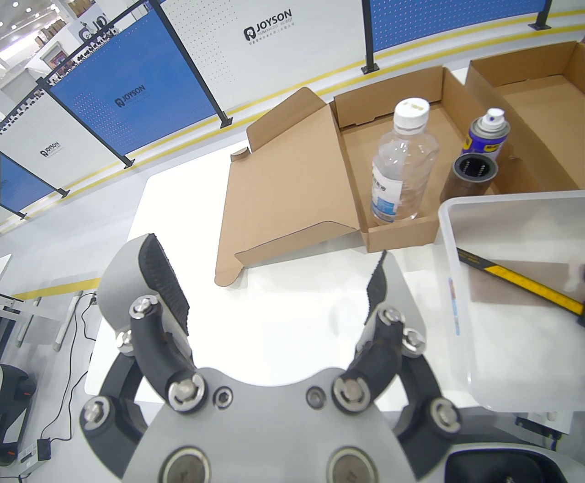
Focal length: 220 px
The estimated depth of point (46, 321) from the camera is 1.55 metres.
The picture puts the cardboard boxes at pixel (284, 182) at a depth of 0.42 metres.
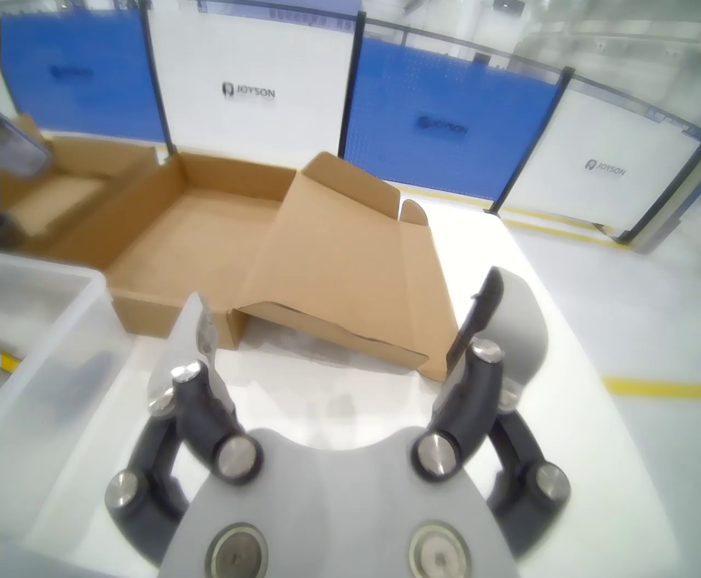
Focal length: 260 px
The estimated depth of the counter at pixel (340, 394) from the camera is 0.27 metres.
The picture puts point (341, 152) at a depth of 2.23 metres.
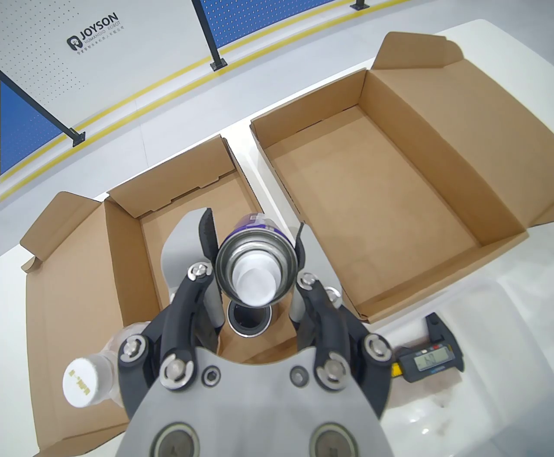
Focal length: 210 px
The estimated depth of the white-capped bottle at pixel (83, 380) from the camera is 0.12 metres.
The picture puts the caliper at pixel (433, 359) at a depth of 0.22 metres.
